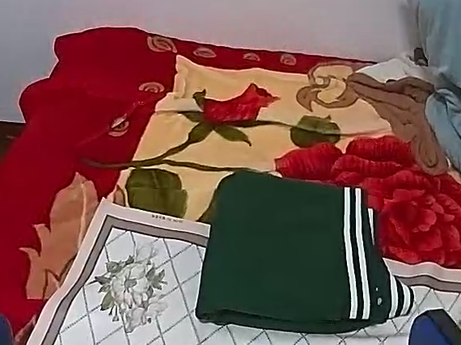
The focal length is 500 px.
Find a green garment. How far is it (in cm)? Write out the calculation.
Location: (291, 260)
Opposite edges: (208, 242), (388, 271)
Size in the image = sqrt((388 - 208)**2 + (271 - 242)**2) = 182 px
Physical size ~ 28.4 cm
Depth = focal length * physical size / size in the image = 500 * 28.4 / 182 = 78.0 cm
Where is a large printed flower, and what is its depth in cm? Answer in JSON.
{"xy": [430, 216], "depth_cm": 86.2}
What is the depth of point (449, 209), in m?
0.875
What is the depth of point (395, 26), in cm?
114.9
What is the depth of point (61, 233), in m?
0.846
